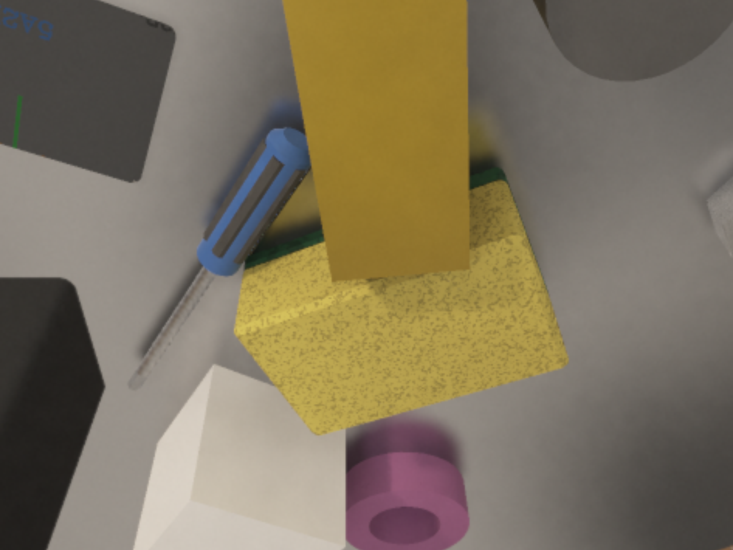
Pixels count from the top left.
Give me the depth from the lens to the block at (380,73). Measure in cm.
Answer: 15 cm.
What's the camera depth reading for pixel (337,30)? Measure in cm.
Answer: 15 cm.
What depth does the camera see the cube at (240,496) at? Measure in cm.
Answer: 25 cm.
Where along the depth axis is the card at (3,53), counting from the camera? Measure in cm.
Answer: 20 cm.
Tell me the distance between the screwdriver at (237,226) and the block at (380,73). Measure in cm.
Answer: 8 cm.
